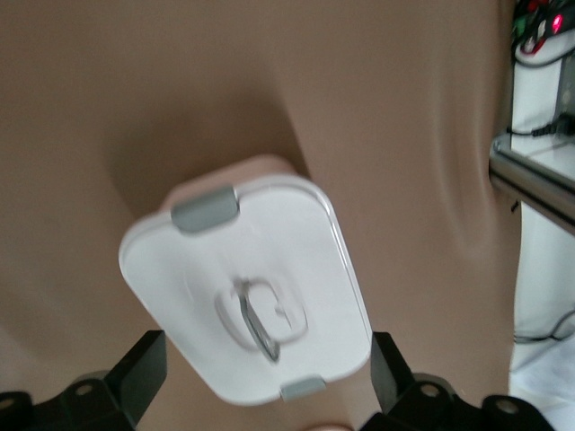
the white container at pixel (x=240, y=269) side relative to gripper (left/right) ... left
